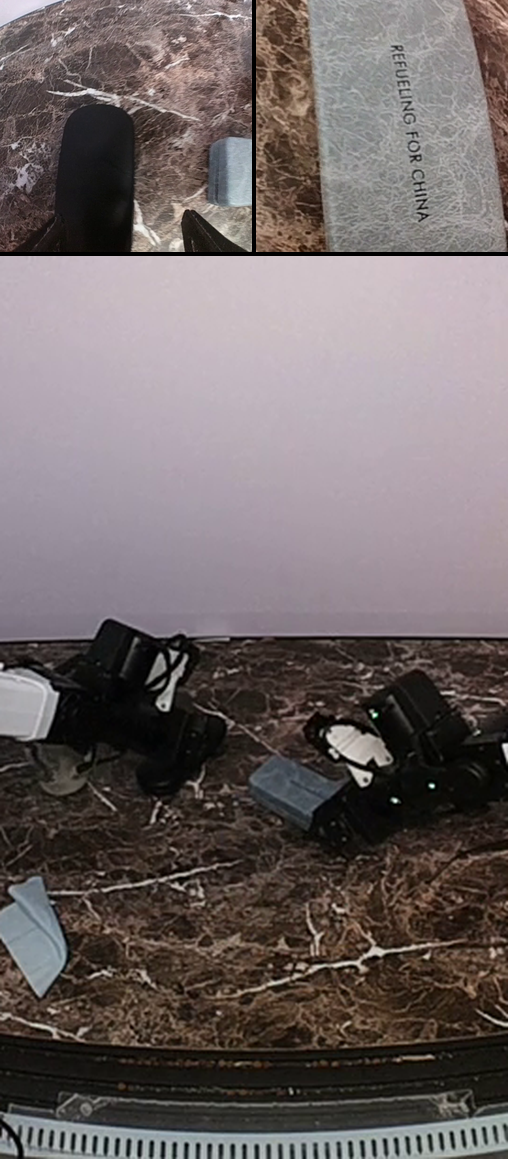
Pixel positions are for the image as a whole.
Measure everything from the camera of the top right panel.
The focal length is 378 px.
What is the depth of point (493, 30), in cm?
18.3
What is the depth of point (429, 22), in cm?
14.5
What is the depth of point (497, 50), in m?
0.18
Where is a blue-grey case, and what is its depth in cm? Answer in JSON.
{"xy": [404, 144], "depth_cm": 13.4}
